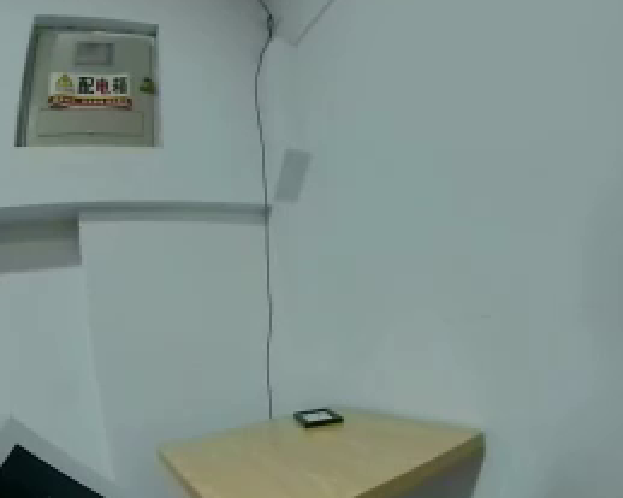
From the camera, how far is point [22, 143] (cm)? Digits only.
93
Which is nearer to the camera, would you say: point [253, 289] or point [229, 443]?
point [229, 443]
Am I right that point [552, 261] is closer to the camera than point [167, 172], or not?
Yes.
